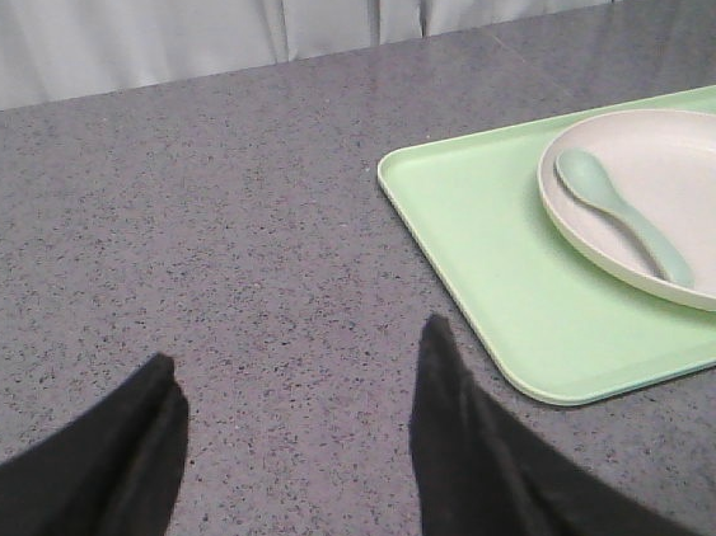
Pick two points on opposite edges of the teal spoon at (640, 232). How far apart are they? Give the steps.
Physical span ~ 14.3 cm
Edge pixels: (560, 152), (693, 284)
Span in the image = sqrt((693 - 560)**2 + (284 - 152)**2) = 187 px
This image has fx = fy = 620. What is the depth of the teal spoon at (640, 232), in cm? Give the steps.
Distance from the camera = focal length * physical span / span in the image = 620 * 14.3 / 187 = 47.4 cm
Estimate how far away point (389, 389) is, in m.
0.367
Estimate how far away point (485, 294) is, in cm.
41.8
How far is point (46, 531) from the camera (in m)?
0.065
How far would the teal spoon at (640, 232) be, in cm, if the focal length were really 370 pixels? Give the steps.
Distance from the camera = focal length * physical span / span in the image = 370 * 14.3 / 187 = 28.3 cm
